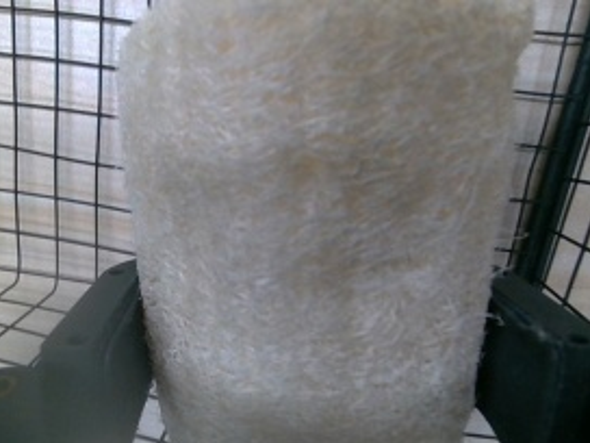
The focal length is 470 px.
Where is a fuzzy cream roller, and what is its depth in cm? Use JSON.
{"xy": [315, 111], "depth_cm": 5.4}
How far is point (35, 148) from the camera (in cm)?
14.0
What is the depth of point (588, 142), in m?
0.11
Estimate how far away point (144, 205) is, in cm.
6.8
